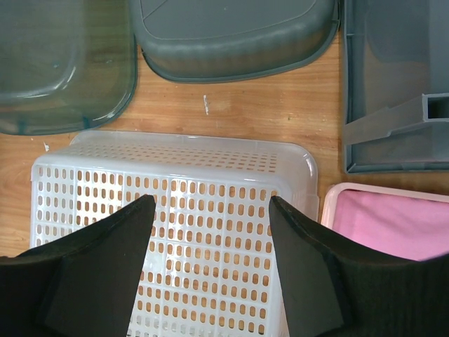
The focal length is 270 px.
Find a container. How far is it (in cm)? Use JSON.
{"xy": [222, 40], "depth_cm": 29.0}
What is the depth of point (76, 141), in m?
0.383
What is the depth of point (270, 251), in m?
0.247
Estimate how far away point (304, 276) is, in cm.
8.8
